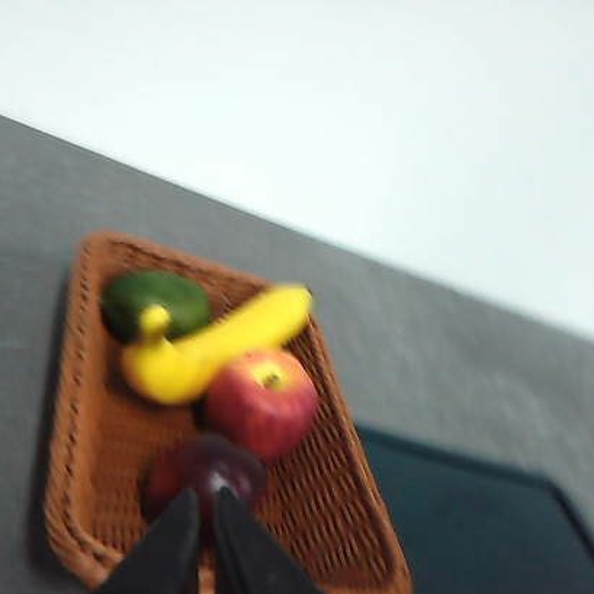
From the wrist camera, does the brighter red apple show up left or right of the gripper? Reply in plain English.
Right, that's it.
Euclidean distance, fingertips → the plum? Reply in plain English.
The plum is 221 millimeters away.
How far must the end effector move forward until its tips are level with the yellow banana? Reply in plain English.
I'd say 308 millimeters.
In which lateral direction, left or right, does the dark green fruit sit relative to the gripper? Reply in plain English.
Left, that's it.
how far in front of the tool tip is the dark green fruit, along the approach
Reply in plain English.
Approx. 341 millimeters.
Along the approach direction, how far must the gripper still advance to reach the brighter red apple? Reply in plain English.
About 256 millimeters along the axis.
